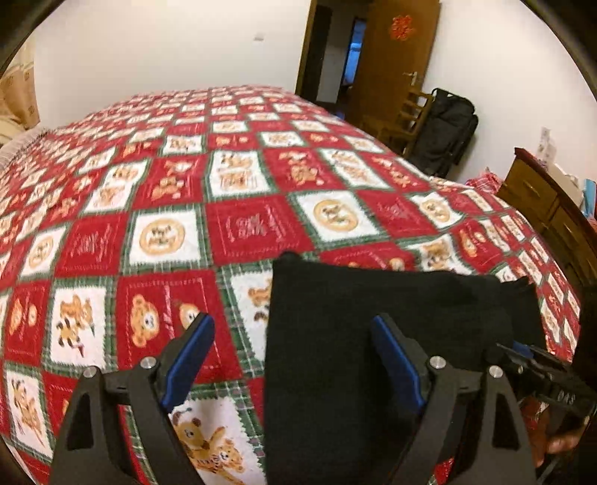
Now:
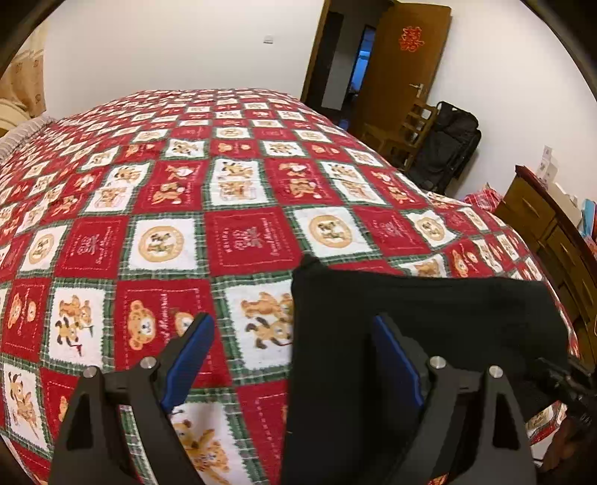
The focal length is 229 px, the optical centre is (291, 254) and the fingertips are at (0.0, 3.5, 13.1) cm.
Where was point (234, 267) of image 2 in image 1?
[238, 255]
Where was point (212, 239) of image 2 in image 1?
[215, 229]
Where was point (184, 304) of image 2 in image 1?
[188, 295]
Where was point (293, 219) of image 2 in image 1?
[296, 205]
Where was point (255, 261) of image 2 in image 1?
[260, 248]
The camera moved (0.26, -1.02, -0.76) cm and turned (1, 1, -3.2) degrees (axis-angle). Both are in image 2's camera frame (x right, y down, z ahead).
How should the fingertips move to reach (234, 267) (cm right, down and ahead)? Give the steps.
In image 1: (238, 255)
Lens distortion: small
With the camera's turn undone = (238, 255) rotated by (-1, -1, 3.2) degrees = (234, 256)
Shift in y = 256 - 267 = -11 px
Pixels from centre = 256 - 254 = 2 px
Depth = (focal length × move down - pixels from centre × move ahead) / shift = (229 × (-1.02) - 2 × (-0.76)) / (-11) = (-233.58 - (-1.52)) / (-11) = -232.06 / (-11) = 21.1 cm
Right of the camera = (x - centre x) × depth / focal length = (234 - 291) × 21.1 / 229 = -5.3 cm
Down from the camera = (y - centre y) × depth / focal length = (267 - 254) × 21.1 / 229 = 1.2 cm
Offset = (right, down, depth) - fingertips = (-5.3, 1.2, 21.1) - (0.0, 3.5, 13.1) = (-5.3, -2.3, 8.0) cm
Would closing now pinch that exact spot? no
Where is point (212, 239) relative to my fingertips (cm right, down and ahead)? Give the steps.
In image 1: (215, 229)
Lens distortion: too large to triangulate
Depth by eye ≈ 22.7 cm
Right of the camera ≈ -8.2 cm
Down from the camera ≈ -1.5 cm
Offset = (right, down, depth) - fingertips = (-8.2, -1.5, 22.7) - (0.0, 3.5, 13.1) = (-8.2, -5.0, 9.6) cm
Would closing now pinch that exact spot? no
